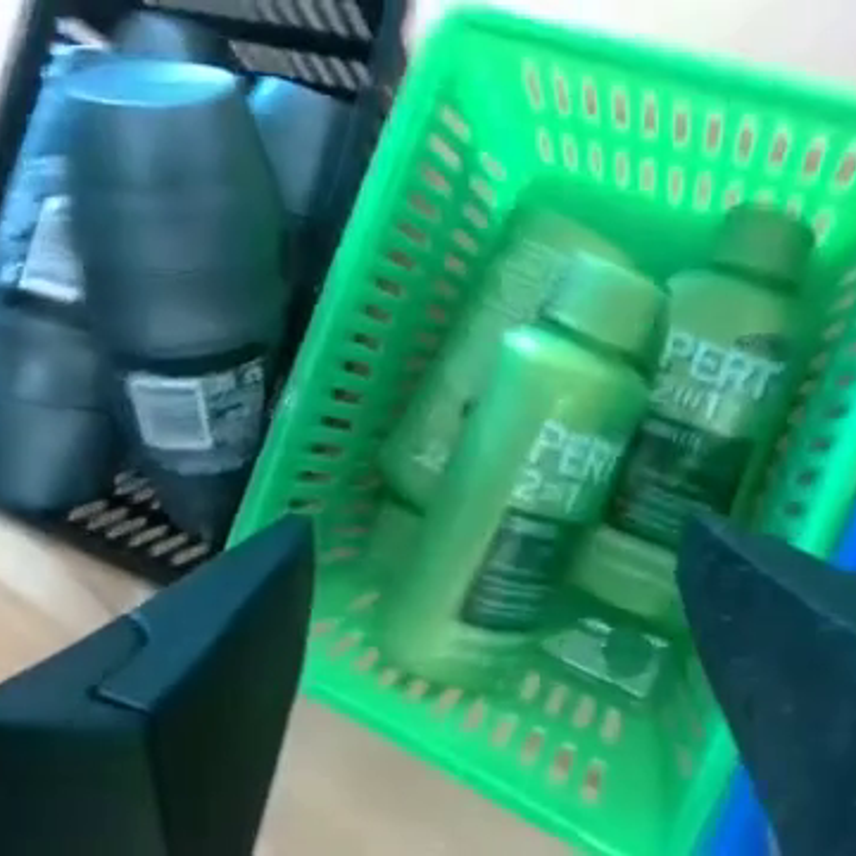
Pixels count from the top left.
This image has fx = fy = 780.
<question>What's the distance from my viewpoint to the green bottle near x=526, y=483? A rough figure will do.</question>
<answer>Maybe 16 centimetres.</answer>
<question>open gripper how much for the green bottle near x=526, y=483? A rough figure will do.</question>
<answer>About 4 centimetres across.</answer>
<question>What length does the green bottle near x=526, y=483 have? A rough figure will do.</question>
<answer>It's 10 centimetres long.</answer>
